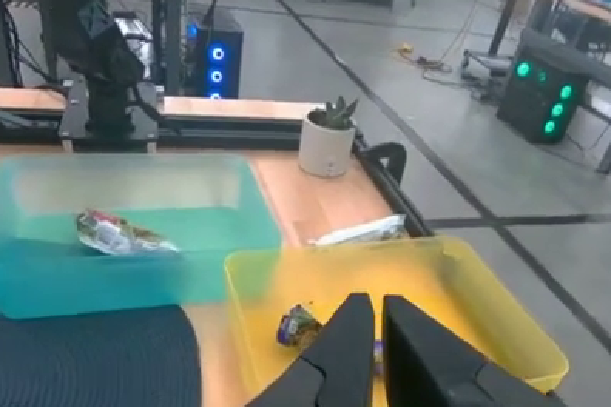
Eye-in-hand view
Question: Work out how far the gripper fingertips are from the yellow tray at (432,270). Give it in cm. Roughly is fine.
Answer: approx. 45 cm

